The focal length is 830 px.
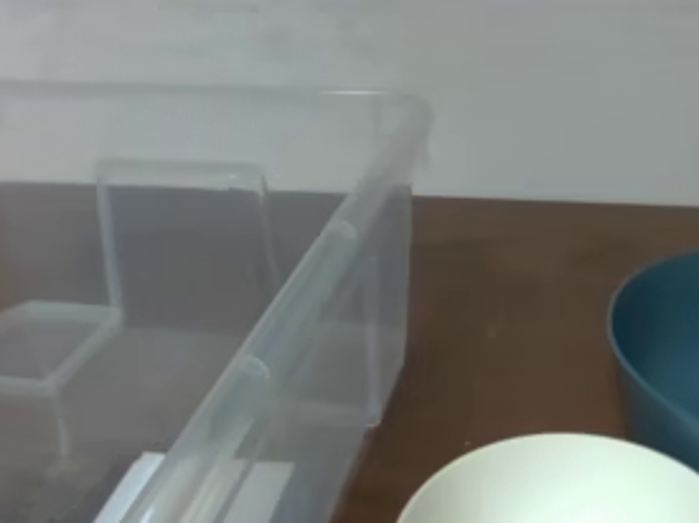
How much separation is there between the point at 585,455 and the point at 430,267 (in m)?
0.24

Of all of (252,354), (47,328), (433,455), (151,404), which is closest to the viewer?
(252,354)

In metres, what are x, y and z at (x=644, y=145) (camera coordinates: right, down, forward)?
(0.205, -0.081, 0.553)

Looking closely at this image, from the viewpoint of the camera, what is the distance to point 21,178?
1.529 ft

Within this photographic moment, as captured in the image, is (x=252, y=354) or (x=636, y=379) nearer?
(x=252, y=354)

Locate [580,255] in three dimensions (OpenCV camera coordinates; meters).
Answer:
(0.150, -0.004, 0.519)

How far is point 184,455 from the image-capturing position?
0.18 metres

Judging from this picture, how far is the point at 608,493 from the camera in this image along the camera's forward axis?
0.963 ft

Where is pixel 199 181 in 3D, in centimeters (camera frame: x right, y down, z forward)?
(-7.3, -4.0, 43.3)

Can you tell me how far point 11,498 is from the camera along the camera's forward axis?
1.209 feet

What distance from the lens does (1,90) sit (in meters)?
0.45

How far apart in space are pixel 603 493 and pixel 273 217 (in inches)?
8.53

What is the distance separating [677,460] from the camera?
0.955 ft

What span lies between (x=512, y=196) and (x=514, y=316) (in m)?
0.16

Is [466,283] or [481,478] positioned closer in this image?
[481,478]

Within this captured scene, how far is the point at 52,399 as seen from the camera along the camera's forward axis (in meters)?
0.43

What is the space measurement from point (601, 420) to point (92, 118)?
29.1 centimetres

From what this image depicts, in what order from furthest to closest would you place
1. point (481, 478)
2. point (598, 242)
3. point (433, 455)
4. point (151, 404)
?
point (598, 242) > point (151, 404) > point (433, 455) > point (481, 478)

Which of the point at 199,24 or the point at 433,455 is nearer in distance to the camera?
the point at 433,455

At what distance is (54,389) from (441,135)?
0.30m

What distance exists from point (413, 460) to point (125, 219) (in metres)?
0.20

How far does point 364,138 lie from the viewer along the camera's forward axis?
39.3 cm

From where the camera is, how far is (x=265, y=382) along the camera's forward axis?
0.21 meters
